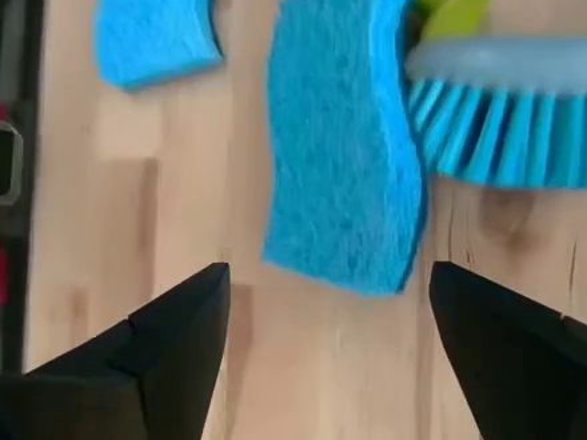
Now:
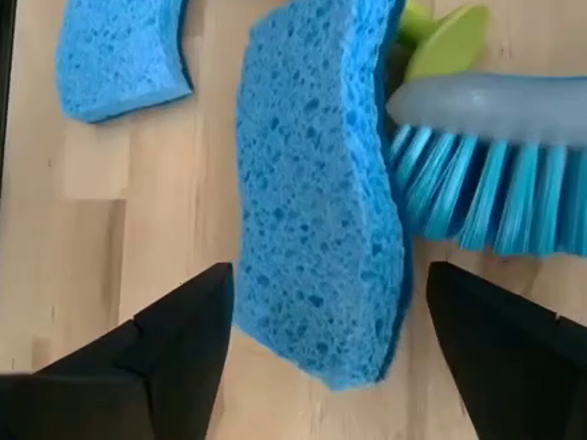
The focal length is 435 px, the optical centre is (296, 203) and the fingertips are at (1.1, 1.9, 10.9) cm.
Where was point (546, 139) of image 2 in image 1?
[540, 89]
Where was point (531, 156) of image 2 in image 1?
[527, 104]
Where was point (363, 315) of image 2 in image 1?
[388, 231]
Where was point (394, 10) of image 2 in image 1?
out of view
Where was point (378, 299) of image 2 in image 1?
[401, 218]
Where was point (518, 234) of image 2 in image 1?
[515, 169]
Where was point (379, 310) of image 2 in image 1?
[401, 227]
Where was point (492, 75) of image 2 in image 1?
[498, 36]
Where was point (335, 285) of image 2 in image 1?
[363, 210]
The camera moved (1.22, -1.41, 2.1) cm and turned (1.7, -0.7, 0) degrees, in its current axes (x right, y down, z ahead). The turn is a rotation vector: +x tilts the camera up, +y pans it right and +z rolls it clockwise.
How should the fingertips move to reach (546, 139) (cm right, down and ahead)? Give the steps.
Match in image 1: (540, 89)
Lens distortion: small
Corrected for the turn = (540, 89) rotated by (-1.7, 0.7, 0) degrees = (545, 102)
Shift in y = 102 - 139 = -37 px
Pixels from centre = 102 - 203 = -101 px
Depth = (focal length * move down - pixels from centre * move ahead) / shift = (435 * (-1.41) - (-101) * 2.1) / (-37) = (-613.35 - (-212.1)) / (-37) = -401.25 / (-37) = 10.8 cm
Right of the camera = (x - centre x) * depth / focal length = (546 - 296) * 10.8 / 435 = 6.2 cm
Down from the camera = (y - centre y) * depth / focal length = (139 - 203) * 10.8 / 435 = -1.6 cm
From the fingertips = (right, down, depth) - fingertips = (6.2, -1.6, 10.8) - (1.1, 1.9, 10.9) = (5.1, -3.5, -0.1) cm
Between the fingers? no
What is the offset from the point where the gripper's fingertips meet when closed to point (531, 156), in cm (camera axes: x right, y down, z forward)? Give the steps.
Match in image 1: (527, 104)
Lens distortion: small
Corrected for the turn = (527, 104) rotated by (-1.7, 0.7, 0) degrees = (532, 117)
Shift in y = 117 - 156 = -39 px
Pixels from centre = 117 - 203 = -86 px
Depth = (focal length * move down - pixels from centre * move ahead) / shift = (435 * (-1.41) - (-86) * 2.1) / (-39) = (-613.35 - (-180.6)) / (-39) = -432.75 / (-39) = 11.1 cm
Right of the camera = (x - centre x) * depth / focal length = (531 - 296) * 11.1 / 435 = 6.0 cm
Down from the camera = (y - centre y) * depth / focal length = (156 - 203) * 11.1 / 435 = -1.2 cm
From the fingertips = (right, down, depth) - fingertips = (6.0, -1.2, 11.1) - (1.1, 1.9, 10.9) = (4.9, -3.1, 0.2) cm
Between the fingers? no
